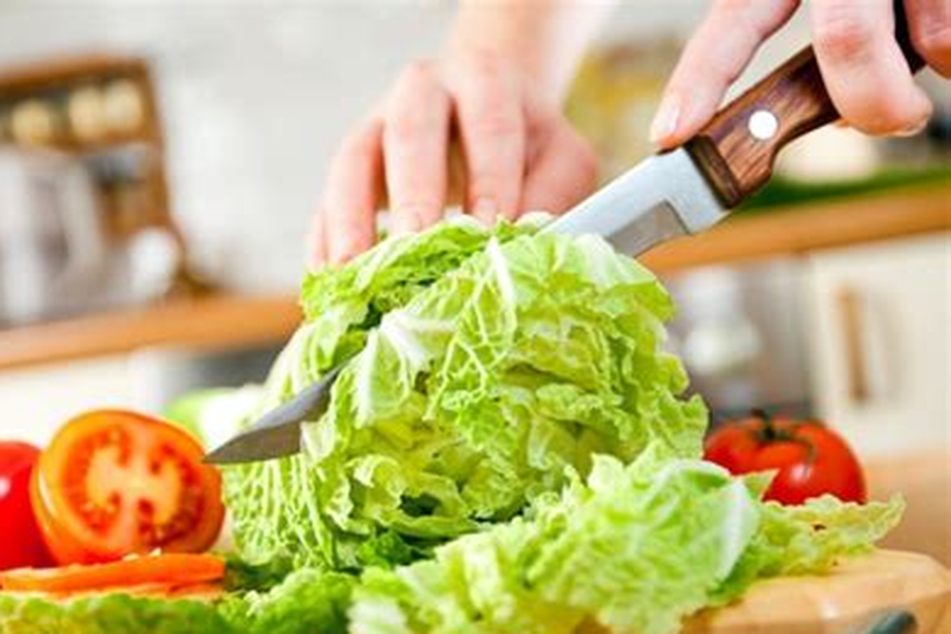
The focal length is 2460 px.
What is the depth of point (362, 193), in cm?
99.7
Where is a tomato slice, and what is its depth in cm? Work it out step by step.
Location: (120, 574)
Opposite edges: (1, 581), (223, 569)
Size in pixels = sqrt((223 - 1)^2 + (581 - 569)^2) = 222 px
Actual size ≈ 7.5 cm
Depth = focal length * actual size / size in pixels = 2460 * 7.5 / 222 = 83.1 cm
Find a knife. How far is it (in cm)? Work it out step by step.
Location: (635, 208)
Opposite edges: (210, 462), (908, 42)
Size in pixels = sqrt((908 - 210)^2 + (462 - 42)^2) = 815 px
Actual size ≈ 27.9 cm
Depth = focal length * actual size / size in pixels = 2460 * 27.9 / 815 = 84.2 cm
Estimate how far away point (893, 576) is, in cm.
72.4
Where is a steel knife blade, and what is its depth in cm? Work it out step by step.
Location: (605, 213)
Opposite edges: (210, 462), (698, 174)
Size in pixels = sqrt((698 - 210)^2 + (462 - 174)^2) = 567 px
Actual size ≈ 19.2 cm
Depth = focal length * actual size / size in pixels = 2460 * 19.2 / 567 = 83.3 cm
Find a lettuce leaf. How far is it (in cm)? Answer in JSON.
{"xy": [593, 569], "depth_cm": 68.1}
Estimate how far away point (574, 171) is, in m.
1.03
